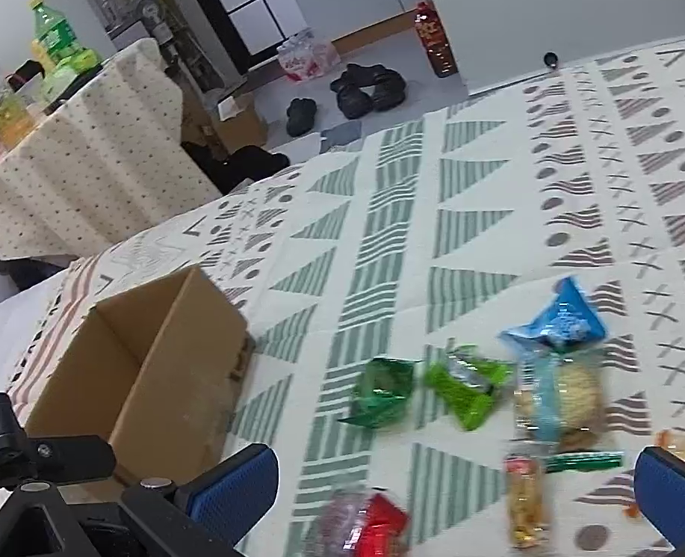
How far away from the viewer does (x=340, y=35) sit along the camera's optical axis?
2708 mm

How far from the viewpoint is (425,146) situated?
0.61m

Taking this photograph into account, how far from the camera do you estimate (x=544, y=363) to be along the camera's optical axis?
0.956ft

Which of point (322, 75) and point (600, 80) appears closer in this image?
point (600, 80)

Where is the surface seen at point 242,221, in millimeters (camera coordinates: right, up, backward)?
(-132, 74, -718)

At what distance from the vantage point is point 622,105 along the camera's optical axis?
0.47 meters

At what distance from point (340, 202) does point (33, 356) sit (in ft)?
1.87

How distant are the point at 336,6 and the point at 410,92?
1.00m

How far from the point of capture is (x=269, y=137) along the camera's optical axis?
7.469ft

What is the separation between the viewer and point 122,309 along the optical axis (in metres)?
0.51

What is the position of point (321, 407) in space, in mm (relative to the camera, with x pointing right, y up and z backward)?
(-17, -92, -398)

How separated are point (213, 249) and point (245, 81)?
111.52 inches

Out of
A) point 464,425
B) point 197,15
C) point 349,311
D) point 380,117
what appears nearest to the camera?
point 464,425

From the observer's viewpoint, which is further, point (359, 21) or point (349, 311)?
point (359, 21)

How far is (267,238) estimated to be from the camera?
25.65 inches

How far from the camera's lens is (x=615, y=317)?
32.3 cm

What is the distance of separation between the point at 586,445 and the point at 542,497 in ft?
0.14

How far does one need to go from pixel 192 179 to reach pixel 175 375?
2.684 ft

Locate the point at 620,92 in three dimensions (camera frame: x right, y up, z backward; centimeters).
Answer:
(27.2, 19.5, -49.1)

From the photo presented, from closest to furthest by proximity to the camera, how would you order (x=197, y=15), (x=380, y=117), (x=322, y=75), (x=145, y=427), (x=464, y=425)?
(x=464, y=425), (x=145, y=427), (x=380, y=117), (x=322, y=75), (x=197, y=15)

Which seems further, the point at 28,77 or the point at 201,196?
the point at 28,77

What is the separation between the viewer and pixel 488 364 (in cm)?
32.1

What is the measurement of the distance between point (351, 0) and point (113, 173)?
6.598 feet
